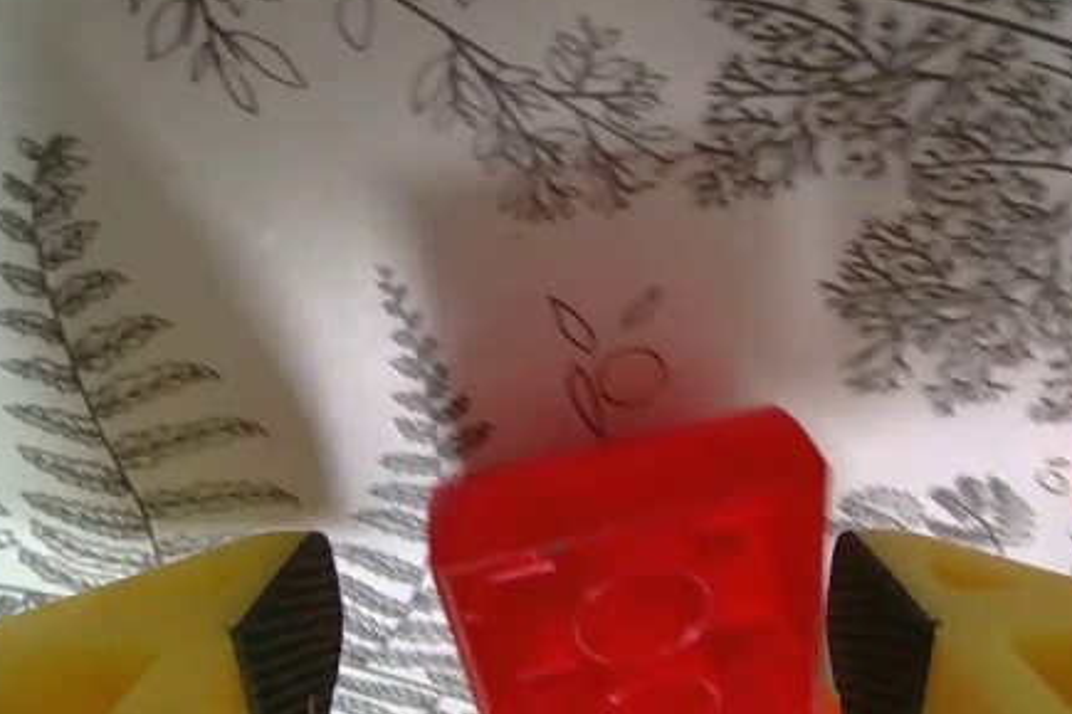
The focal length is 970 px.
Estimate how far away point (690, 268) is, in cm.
9.2
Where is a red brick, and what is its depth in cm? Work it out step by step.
Position in the image: (631, 618)
Edges: (464, 666), (820, 594)
Size in pixels = √((820 - 464)² + (666 - 594)²) = 363 px
True size ≈ 3.1 cm
Distance from the camera = focal length · true size / size in pixels = 970 · 3.1 / 363 = 8.3 cm
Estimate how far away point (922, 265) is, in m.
0.10
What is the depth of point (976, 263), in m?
0.10
